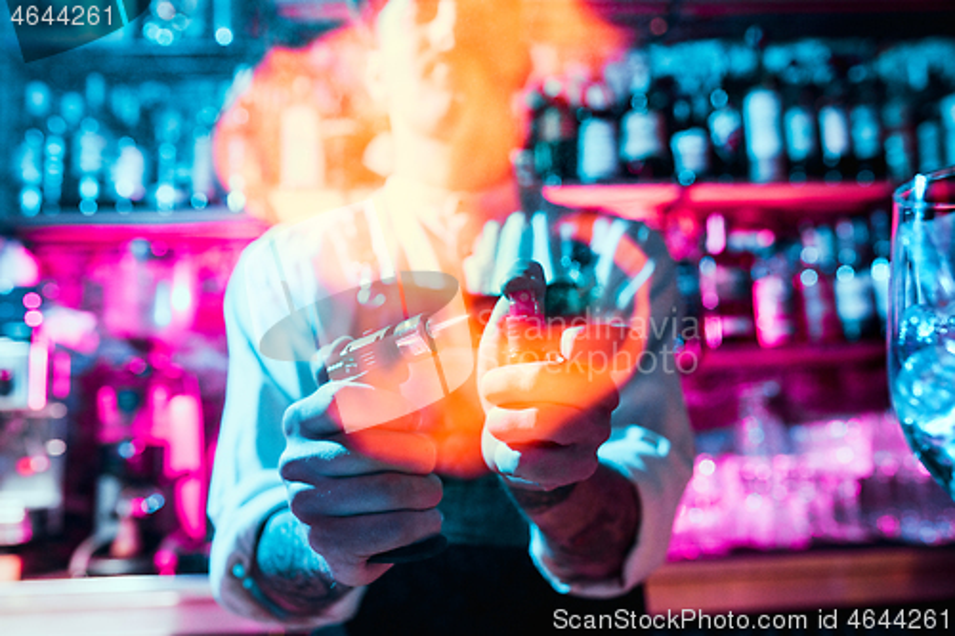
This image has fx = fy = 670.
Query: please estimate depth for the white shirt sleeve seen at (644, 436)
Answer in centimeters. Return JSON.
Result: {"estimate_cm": 58.5}
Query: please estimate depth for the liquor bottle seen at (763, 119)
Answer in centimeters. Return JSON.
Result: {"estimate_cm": 138.5}
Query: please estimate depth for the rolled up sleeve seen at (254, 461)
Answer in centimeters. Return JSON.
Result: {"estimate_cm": 53.0}
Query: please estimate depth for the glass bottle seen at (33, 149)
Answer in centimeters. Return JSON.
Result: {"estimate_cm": 129.0}
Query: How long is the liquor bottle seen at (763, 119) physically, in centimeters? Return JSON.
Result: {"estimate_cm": 32.2}
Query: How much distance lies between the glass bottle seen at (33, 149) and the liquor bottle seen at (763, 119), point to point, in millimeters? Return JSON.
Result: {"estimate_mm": 1450}
